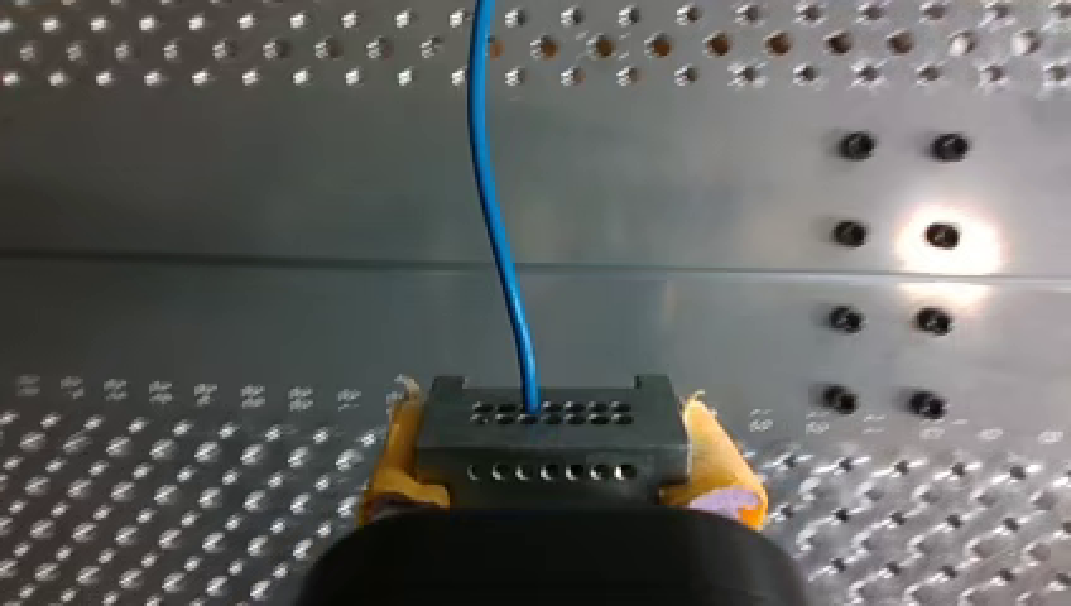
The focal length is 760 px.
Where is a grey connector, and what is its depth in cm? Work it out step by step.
Pixel: (551, 427)
Edge pixels: (417, 442), (685, 439)
Apparent span = √((685 − 417)² + (442 − 439)²) = 268 px
Actual span ≈ 4.1 cm
Depth = focal length × actual span ÷ apparent span = 760 × 4.1 ÷ 268 = 11.6 cm
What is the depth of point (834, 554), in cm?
28.8
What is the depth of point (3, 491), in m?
0.330
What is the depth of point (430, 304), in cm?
29.2
